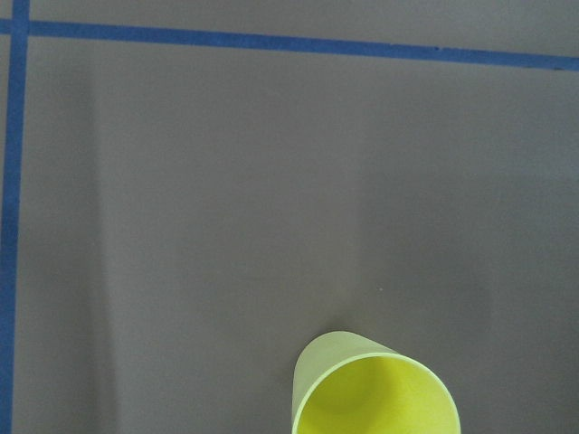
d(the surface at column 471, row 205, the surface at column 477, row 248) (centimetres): 2.9
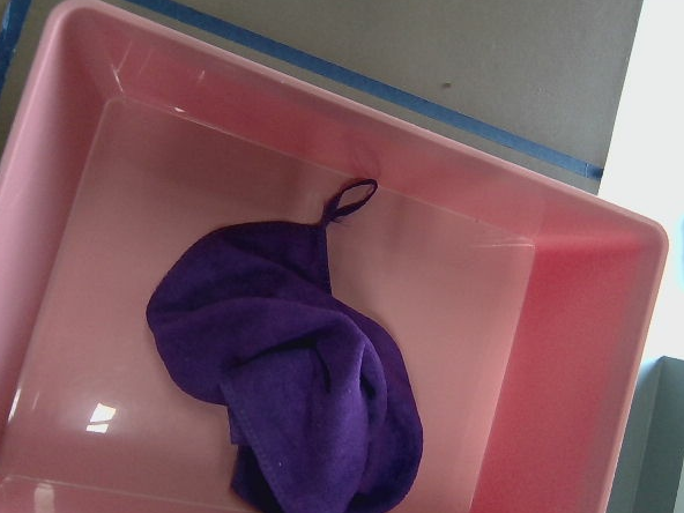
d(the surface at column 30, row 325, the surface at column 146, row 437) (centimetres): 9.1
